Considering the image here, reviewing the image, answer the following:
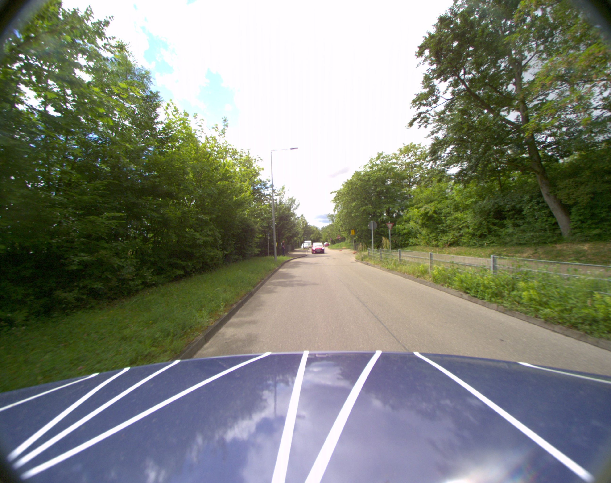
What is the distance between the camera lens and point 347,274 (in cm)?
1078

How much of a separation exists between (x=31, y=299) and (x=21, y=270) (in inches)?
28.8

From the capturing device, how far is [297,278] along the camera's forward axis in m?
10.0

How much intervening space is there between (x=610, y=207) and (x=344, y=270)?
1146 cm

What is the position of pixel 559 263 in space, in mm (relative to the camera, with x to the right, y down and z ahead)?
(10833, 828, 9196)

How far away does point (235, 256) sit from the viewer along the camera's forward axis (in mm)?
15940

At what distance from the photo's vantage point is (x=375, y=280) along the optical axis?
29.1ft

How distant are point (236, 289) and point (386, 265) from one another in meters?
7.68

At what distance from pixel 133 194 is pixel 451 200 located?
66.8 ft

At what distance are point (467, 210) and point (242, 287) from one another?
18116mm

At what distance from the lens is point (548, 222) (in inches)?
441

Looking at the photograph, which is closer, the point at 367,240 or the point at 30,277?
the point at 30,277

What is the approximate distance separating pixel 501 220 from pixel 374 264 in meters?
9.82

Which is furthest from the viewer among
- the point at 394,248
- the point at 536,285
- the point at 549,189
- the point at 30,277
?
the point at 394,248

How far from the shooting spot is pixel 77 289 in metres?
4.52

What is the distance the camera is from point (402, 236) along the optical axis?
80.1 ft

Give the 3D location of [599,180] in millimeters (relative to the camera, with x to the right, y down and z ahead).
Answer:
(12560, -2704, 9211)

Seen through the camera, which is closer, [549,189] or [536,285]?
[536,285]

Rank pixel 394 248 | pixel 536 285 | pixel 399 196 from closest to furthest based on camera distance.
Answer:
pixel 536 285, pixel 394 248, pixel 399 196

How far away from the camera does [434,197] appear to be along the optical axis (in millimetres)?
19229

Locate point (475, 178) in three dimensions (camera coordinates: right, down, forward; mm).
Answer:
(12085, -4649, 15337)

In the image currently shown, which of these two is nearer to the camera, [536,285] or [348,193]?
[536,285]

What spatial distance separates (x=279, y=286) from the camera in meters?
8.23
